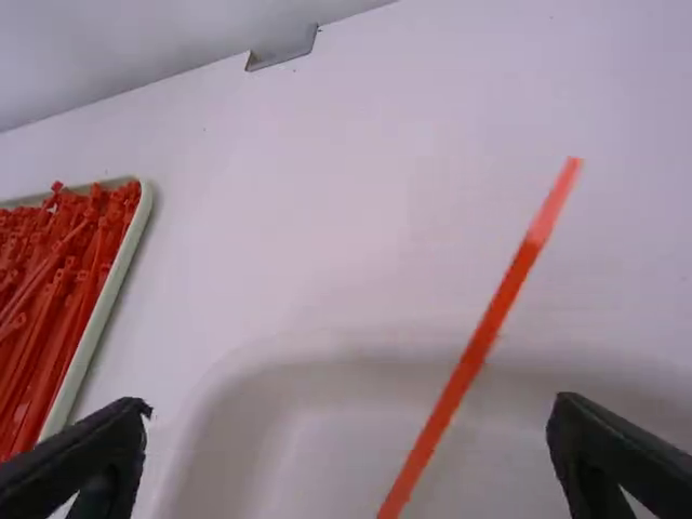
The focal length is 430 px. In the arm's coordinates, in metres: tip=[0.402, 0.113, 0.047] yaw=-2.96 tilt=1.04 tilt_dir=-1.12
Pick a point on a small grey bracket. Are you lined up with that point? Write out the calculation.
Small grey bracket: pixel (261, 60)
Spot straight below the gripper: (439, 456)
Gap right in the image ≈ -0.118 m
Gap up in the image ≈ 0.315 m
Image right, in the arm's axes = (cos(yaw), sin(yaw)) = (cos(-2.96), sin(-2.96)) = (-0.984, -0.181)
Image up, in the arm's axes = (-sin(yaw), cos(yaw)) = (0.181, -0.984)
Move = gap right · image right + gap up · image up = -0.118 · (-0.984, -0.181) + 0.315 · (0.181, -0.984) = (0.173, -0.289) m
Target = tip + move = (0.402, 0.113) + (0.173, -0.289) = (0.575, -0.176) m
Length of the move = √(0.173² + (-0.289)²) = 0.337 m
Lined up (within 0.02 m)? 0.337 ≥ 0.02, so no
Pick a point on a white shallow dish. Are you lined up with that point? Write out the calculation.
White shallow dish: pixel (78, 368)
Spot straight below the gripper: (439, 456)
Gap right in the image ≈ -0.210 m
Gap up in the image ≈ 0.057 m
Image right, in the arm's axes = (cos(yaw), sin(yaw)) = (cos(-2.96), sin(-2.96)) = (-0.984, -0.181)
Image up, in the arm's axes = (-sin(yaw), cos(yaw)) = (0.181, -0.984)
Move = gap right · image right + gap up · image up = -0.210 · (-0.984, -0.181) + 0.057 · (0.181, -0.984) = (0.217, -0.018) m
Target = tip + move = (0.402, 0.113) + (0.217, -0.018) = (0.619, 0.095) m
Length of the move = √(0.217² + (-0.018)²) = 0.218 m
Lined up (within 0.02 m)? 0.218 ≥ 0.02, so no
